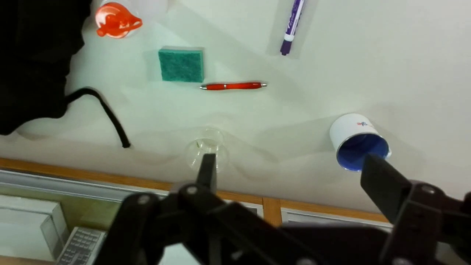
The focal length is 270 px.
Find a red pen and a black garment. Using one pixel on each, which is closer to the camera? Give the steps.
Red pen: pixel (234, 86), depth ≈ 54.6 cm
Black garment: pixel (32, 66), depth ≈ 49.1 cm
Compare the depths: 49.1 < 54.6
Closer to the camera: black garment
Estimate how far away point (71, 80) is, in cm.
56.8
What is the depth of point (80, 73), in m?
0.559
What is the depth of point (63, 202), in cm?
58.4
